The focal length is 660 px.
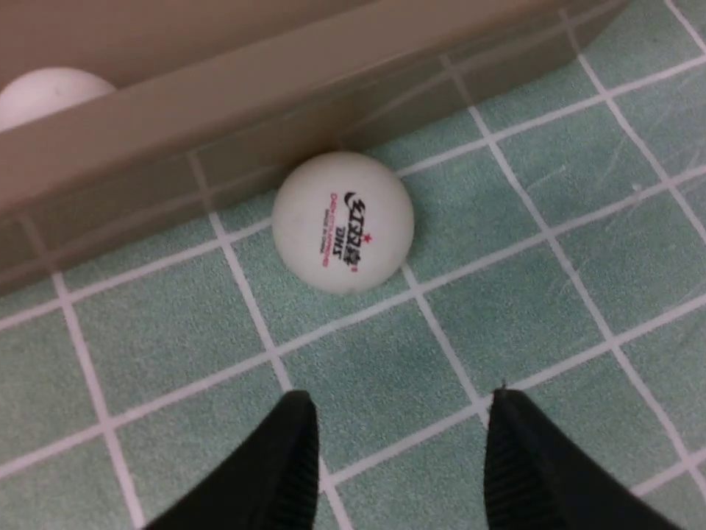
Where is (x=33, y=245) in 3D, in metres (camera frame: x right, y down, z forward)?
(-0.083, -0.005, 0.180)

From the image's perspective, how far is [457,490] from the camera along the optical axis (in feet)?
0.600

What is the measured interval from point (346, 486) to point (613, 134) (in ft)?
0.499

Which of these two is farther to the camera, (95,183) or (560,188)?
(560,188)

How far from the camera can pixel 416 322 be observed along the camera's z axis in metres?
0.202

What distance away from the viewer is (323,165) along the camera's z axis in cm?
18.1

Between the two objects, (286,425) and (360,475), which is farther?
(360,475)

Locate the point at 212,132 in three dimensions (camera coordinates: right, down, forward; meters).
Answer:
(-0.025, -0.023, 0.120)

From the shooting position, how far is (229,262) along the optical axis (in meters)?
0.207

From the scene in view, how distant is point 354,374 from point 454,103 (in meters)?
0.094

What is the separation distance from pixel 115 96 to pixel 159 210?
0.241ft

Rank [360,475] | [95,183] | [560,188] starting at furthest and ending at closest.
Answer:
[560,188] → [360,475] → [95,183]

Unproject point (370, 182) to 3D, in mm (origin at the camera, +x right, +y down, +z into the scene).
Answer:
(5, -22, 176)

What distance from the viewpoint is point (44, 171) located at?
0.115 m

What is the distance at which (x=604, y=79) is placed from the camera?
0.243 m

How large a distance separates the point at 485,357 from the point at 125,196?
0.110 meters

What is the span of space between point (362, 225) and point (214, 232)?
0.060 metres

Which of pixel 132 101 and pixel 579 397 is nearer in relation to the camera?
pixel 132 101

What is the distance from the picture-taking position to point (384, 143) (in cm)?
22.6

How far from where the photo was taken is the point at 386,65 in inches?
4.99

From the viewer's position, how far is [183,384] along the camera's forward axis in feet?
0.627

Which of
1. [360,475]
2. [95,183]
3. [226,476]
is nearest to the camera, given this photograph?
[226,476]

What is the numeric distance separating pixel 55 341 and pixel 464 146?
0.142 meters
